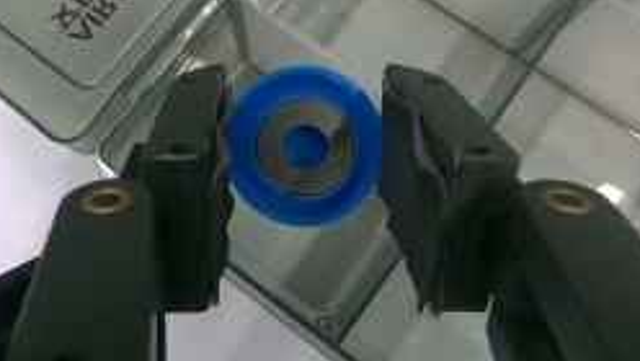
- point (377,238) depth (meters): 0.157
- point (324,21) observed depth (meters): 0.167
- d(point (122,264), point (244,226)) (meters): 0.094
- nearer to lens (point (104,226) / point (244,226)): point (104,226)
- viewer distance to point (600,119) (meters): 0.167
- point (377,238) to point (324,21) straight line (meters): 0.066
